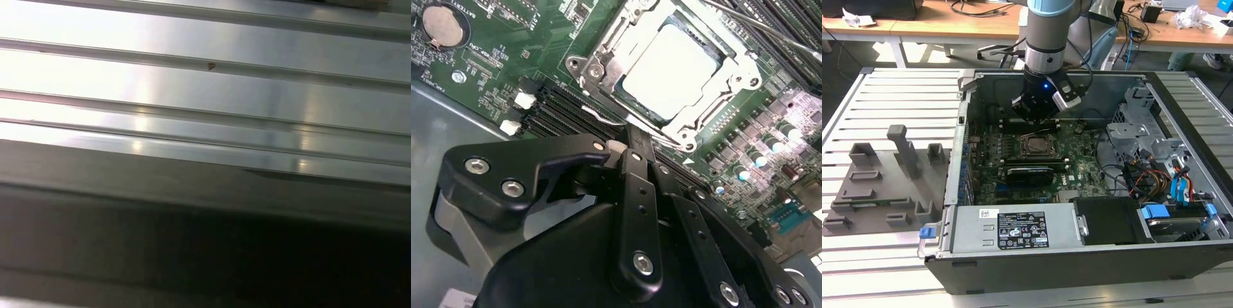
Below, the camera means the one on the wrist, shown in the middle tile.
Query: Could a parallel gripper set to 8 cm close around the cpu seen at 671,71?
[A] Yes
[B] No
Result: [A]
